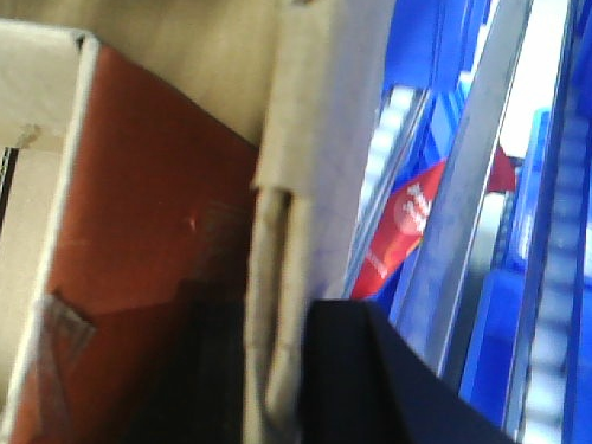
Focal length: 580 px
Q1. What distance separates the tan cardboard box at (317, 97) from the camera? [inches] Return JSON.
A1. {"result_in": 3.1}

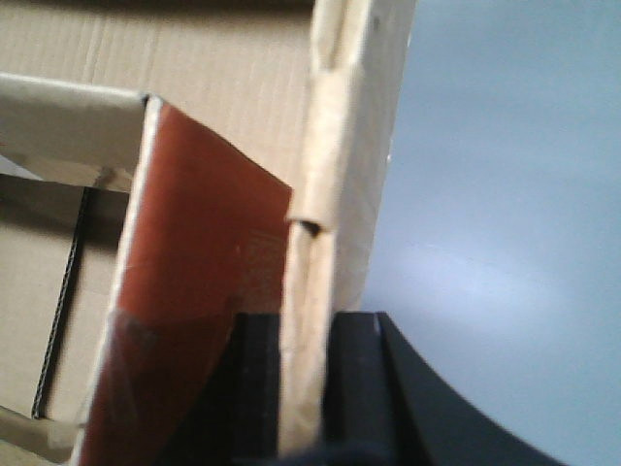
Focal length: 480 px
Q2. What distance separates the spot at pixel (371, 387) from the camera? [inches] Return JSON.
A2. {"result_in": 3.2}

